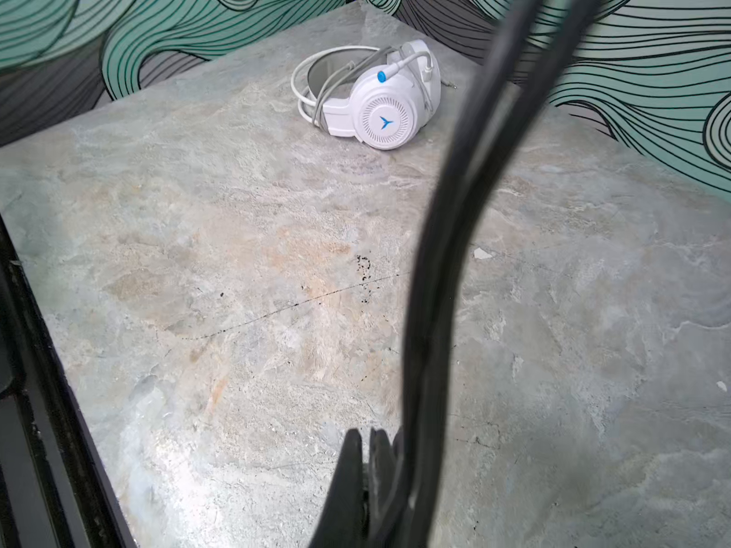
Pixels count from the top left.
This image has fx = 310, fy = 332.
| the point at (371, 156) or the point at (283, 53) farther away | the point at (283, 53) |
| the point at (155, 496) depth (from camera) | 25.0 cm |
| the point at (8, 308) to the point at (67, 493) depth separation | 6.9 cm |
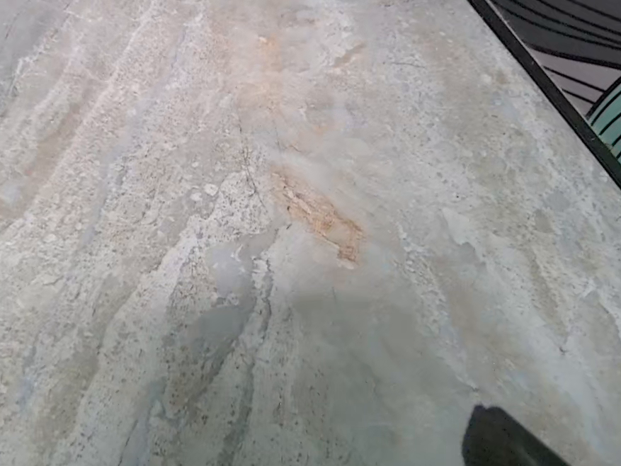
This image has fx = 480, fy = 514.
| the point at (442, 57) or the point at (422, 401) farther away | the point at (442, 57) |
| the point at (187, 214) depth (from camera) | 20.3 cm |
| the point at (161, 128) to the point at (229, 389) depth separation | 5.1 cm |
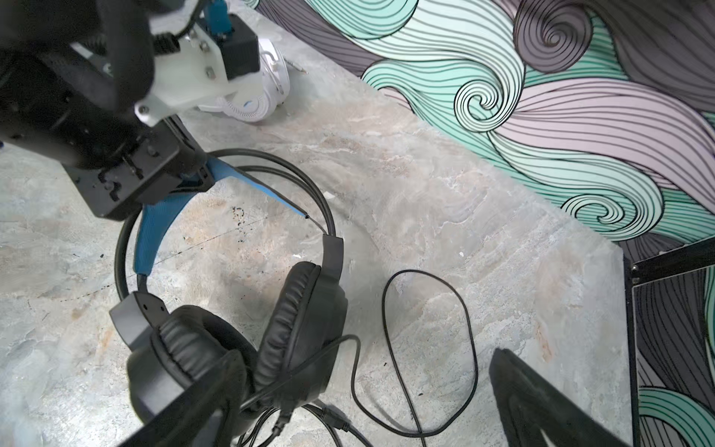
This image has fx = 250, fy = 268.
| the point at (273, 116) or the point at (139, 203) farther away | the point at (273, 116) |
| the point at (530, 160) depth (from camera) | 54.8 cm |
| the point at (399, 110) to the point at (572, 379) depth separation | 20.9 cm |
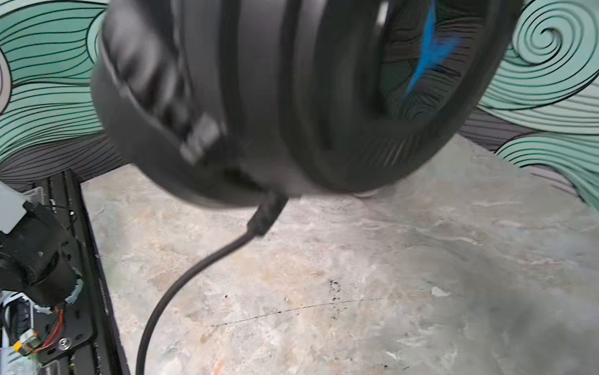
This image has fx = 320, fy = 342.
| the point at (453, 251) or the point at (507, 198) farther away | the point at (507, 198) |
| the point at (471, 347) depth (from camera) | 40.0 cm |
